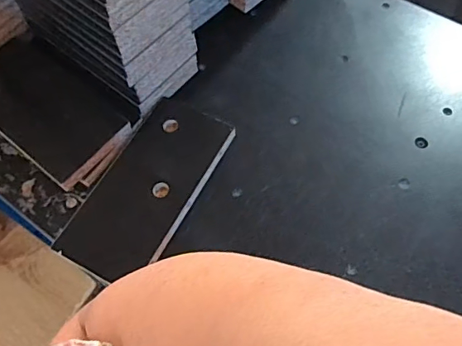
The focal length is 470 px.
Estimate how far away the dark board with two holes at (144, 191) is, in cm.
46.3
